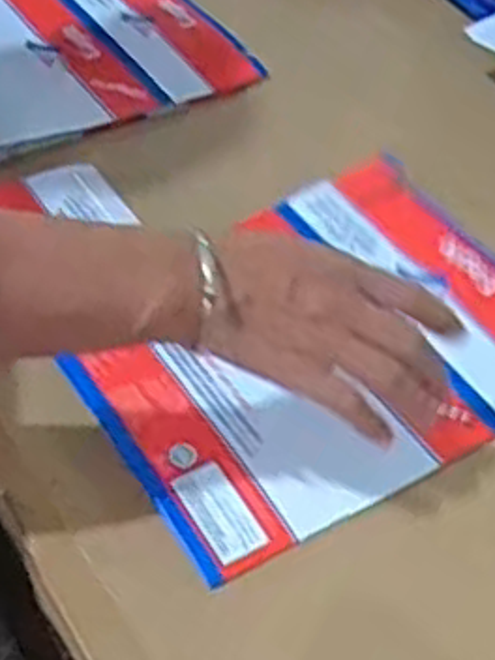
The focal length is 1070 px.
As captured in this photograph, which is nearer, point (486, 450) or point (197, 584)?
point (197, 584)

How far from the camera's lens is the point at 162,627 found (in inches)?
21.23

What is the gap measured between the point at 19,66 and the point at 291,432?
425 mm

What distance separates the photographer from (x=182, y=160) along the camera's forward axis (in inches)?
32.63

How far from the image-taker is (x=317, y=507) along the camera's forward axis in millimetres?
585

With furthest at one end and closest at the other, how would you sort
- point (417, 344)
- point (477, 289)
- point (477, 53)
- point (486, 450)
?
point (477, 53), point (477, 289), point (486, 450), point (417, 344)

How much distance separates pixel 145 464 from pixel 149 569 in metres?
0.060

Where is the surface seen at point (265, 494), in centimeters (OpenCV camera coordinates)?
(1.0, 9.1, 58.7)

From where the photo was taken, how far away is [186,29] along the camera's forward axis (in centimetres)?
92.1

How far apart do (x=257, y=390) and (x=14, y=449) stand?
0.483ft

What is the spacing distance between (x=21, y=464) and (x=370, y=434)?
0.201 metres

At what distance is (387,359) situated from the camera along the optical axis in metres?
0.544

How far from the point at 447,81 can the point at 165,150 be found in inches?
9.28

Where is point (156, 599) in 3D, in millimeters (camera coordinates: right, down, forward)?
(-47, 139, 549)

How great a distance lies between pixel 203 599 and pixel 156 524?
0.173 ft

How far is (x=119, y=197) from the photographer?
0.783 meters

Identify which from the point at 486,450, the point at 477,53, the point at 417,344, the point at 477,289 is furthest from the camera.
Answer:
the point at 477,53

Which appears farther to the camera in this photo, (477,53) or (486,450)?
(477,53)

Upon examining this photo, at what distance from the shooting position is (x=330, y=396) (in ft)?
1.764

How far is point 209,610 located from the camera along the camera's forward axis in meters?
0.546

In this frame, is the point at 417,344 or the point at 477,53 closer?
the point at 417,344

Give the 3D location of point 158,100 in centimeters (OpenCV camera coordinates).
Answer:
(-7.0, -18.1, 84.8)

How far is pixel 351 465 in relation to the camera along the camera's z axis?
24.14 inches
